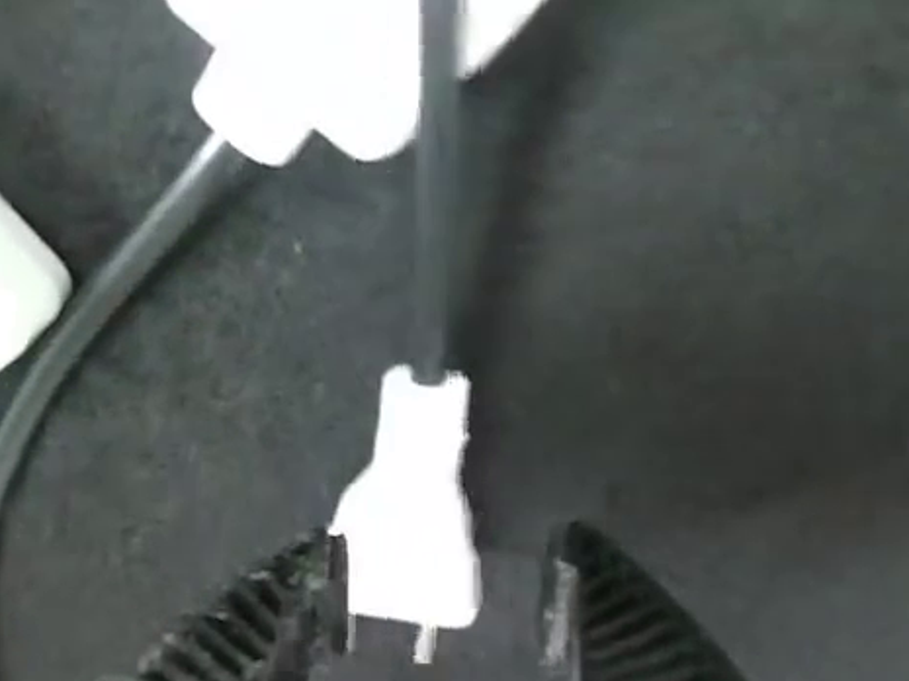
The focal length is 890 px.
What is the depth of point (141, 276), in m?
0.116
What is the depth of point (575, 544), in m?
0.122
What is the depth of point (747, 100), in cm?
10.2
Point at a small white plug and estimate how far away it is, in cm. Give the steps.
Position in the image: (403, 515)
Endpoints: (395, 369), (410, 623)
Size in the image = √((410 - 395)² + (623 - 369)²) = 254 px
Physical size ≈ 3.5 cm
Depth = focal length × physical size / size in the image = 890 × 3.5 / 254 = 12.3 cm
